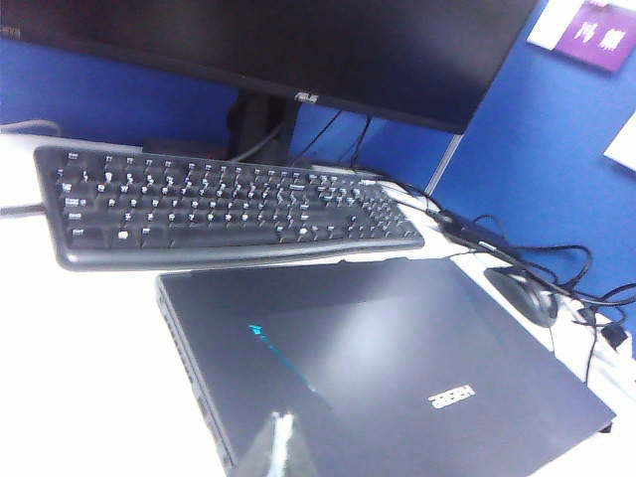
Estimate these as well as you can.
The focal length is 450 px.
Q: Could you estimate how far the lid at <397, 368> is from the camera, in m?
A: 0.348 m.
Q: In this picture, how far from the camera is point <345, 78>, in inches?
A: The depth is 20.3 in.
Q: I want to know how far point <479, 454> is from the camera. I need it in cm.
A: It's 30.5 cm away.
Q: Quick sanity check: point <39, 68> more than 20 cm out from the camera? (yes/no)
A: Yes.
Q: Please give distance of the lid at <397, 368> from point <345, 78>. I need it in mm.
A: Roughly 331 mm.
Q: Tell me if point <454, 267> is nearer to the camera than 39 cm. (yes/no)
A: No.
